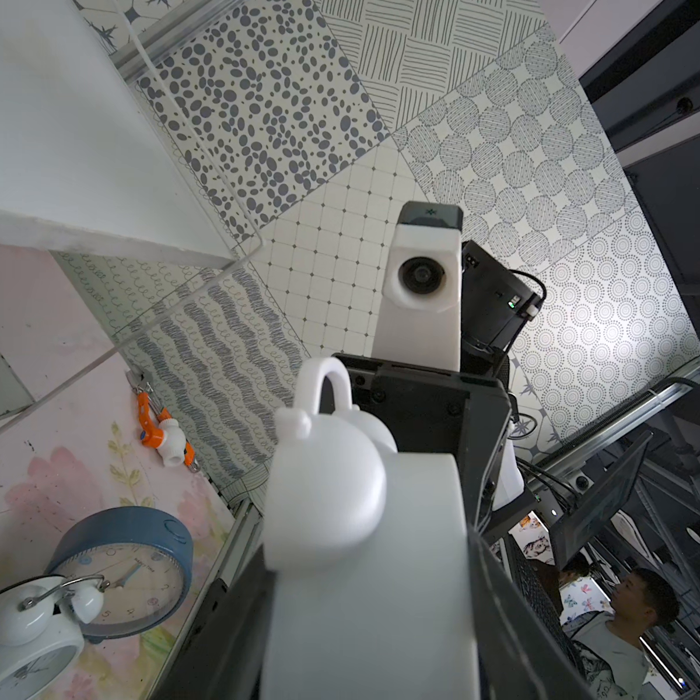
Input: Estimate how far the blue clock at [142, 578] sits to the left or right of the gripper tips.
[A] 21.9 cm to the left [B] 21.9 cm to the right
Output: [A]
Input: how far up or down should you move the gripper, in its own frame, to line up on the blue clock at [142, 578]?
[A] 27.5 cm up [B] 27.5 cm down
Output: [B]
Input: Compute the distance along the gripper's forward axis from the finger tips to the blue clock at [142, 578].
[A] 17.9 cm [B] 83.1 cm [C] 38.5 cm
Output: [A]
